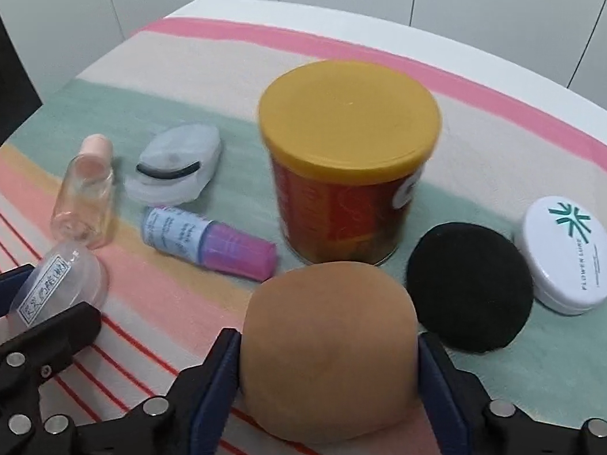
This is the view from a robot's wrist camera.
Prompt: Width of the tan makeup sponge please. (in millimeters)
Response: approx. 57 millimetres

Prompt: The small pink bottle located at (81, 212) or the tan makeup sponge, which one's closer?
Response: the tan makeup sponge

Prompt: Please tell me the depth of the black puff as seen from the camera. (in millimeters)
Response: approx. 131 millimetres

